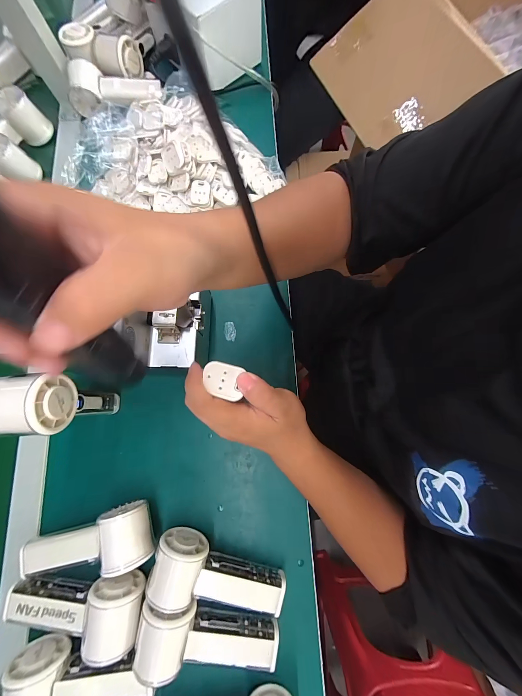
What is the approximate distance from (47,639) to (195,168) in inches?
25.13

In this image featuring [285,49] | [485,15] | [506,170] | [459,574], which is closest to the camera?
[506,170]

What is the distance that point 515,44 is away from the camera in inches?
18.85

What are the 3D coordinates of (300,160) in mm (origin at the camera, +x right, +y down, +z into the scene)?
(117, -556, 764)

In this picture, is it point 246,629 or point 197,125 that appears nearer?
point 246,629

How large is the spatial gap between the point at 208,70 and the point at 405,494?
0.656m

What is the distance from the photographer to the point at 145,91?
43.7 cm

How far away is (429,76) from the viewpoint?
39.8cm

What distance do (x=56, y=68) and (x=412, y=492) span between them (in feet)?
2.543

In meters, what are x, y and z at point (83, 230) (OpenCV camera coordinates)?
(-0.077, -0.051, 0.112)

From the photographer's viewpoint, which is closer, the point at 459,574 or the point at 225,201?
the point at 459,574

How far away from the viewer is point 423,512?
0.728 feet

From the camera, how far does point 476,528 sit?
177 mm

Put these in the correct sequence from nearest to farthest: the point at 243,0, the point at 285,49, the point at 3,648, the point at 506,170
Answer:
the point at 506,170 < the point at 3,648 < the point at 243,0 < the point at 285,49

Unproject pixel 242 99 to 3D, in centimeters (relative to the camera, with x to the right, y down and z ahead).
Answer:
(-3.3, -45.0, 46.9)

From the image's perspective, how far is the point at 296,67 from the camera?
2.318 ft

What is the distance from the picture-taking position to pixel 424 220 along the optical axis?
8.81 inches

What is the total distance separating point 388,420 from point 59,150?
2.359 feet

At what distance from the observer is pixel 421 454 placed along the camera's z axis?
220 mm

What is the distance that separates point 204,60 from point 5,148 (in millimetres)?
332

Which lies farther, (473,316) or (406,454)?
(406,454)

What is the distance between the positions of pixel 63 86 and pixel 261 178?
0.376 m

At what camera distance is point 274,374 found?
389mm
